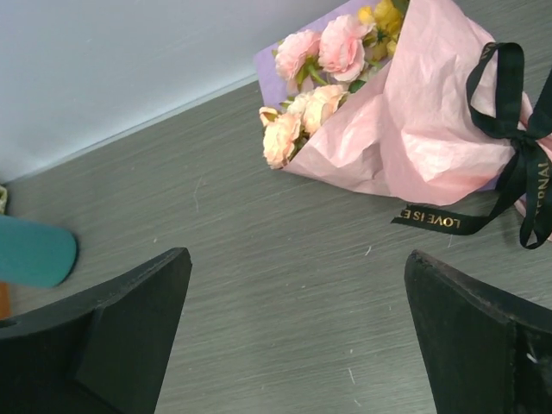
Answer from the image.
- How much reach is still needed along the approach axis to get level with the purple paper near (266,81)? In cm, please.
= 40.9
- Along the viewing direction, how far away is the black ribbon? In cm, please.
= 33.0
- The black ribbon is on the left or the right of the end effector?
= right
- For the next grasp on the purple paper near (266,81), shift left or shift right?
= left
